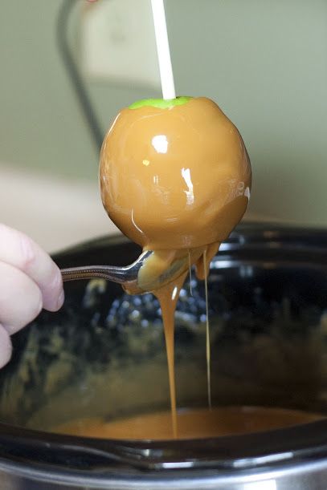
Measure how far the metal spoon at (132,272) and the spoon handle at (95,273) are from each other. 1.9 cm.
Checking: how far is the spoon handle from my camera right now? 69.7 cm.
